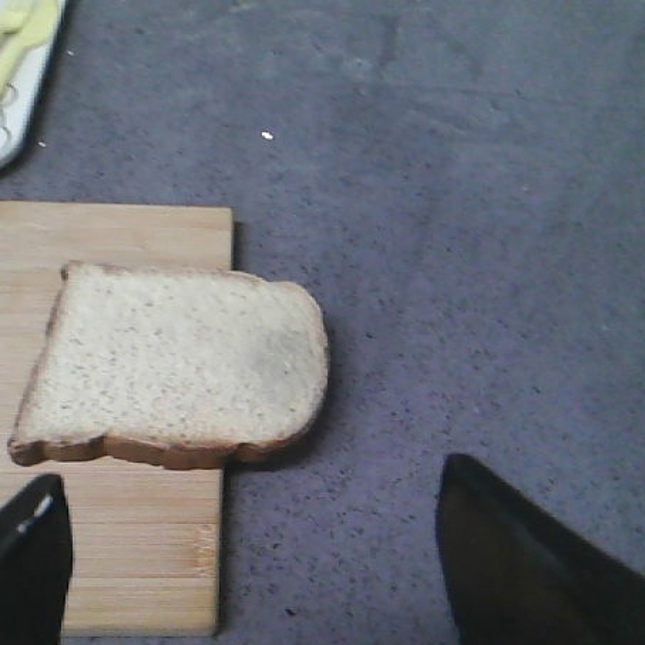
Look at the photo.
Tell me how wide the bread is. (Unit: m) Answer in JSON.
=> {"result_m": 0.135}
